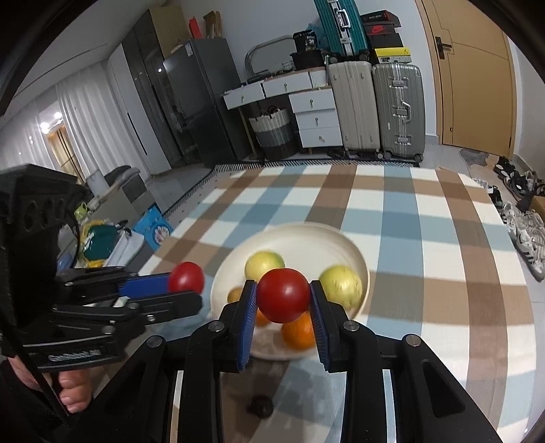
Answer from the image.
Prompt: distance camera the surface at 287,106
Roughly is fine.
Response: 188 cm.

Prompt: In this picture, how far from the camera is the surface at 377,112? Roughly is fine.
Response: Approximately 130 cm.

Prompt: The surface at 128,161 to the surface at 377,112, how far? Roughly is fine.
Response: roughly 398 cm

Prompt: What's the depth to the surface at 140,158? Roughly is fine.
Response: Maybe 316 cm.

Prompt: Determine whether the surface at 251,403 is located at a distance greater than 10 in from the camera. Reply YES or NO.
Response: NO.

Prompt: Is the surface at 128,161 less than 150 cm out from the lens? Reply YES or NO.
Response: NO.

